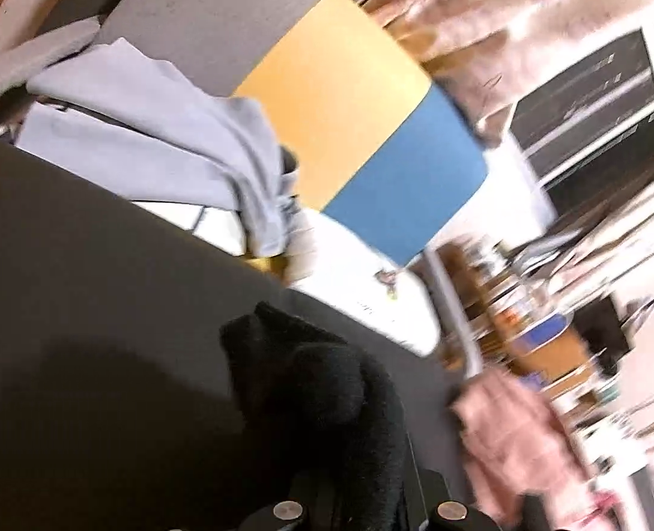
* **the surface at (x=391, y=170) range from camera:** 1.004 m.
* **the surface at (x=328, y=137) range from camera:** 0.905 m.
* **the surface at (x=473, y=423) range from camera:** 0.562 m.
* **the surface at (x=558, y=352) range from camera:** 2.135 m.
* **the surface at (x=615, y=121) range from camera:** 1.292 m.
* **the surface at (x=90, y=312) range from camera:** 0.254 m.
